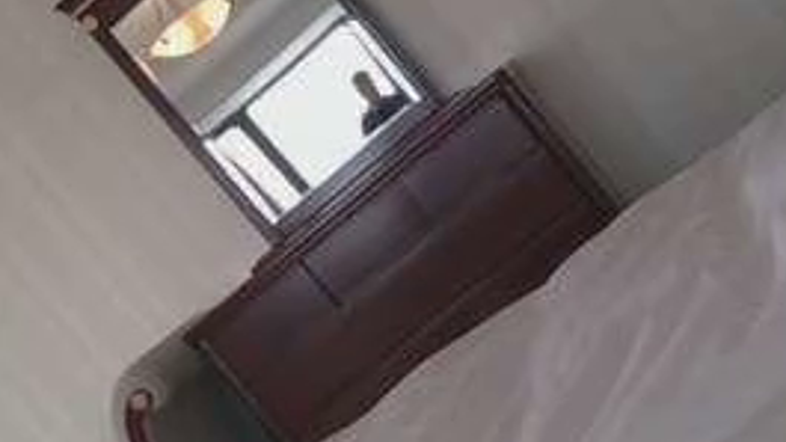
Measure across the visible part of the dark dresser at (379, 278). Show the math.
Actual size ≈ 113.9 cm
Edge pixels: (238, 391), (559, 136)
Size in pixels = √((559 − 238)² + (391 − 136)²) = 410 px
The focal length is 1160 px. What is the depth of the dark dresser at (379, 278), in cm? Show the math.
Distance from the camera = focal length × actual size ÷ size in pixels = 1160 × 113.9 ÷ 410 = 322.3 cm
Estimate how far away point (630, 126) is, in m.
3.52
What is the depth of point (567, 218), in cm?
307.9
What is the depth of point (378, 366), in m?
3.19
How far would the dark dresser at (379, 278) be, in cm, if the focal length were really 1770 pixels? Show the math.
Distance from the camera = focal length × actual size ÷ size in pixels = 1770 × 113.9 ÷ 410 = 491.7 cm
